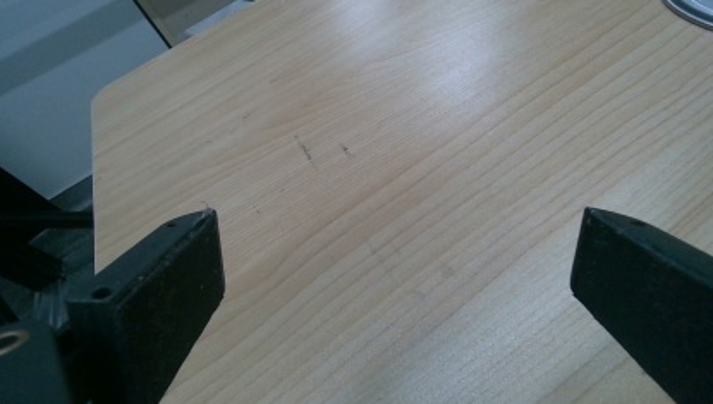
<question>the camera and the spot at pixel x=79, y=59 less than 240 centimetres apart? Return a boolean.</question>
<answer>true</answer>
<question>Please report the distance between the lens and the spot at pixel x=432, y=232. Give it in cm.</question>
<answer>17.7 centimetres</answer>
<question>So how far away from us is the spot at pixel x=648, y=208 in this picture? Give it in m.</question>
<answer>0.153 metres</answer>
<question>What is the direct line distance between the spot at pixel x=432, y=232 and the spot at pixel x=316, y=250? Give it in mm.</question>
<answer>59 millimetres</answer>
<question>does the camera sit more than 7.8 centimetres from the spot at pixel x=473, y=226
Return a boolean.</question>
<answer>true</answer>
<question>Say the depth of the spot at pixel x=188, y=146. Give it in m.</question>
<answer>0.284 metres</answer>
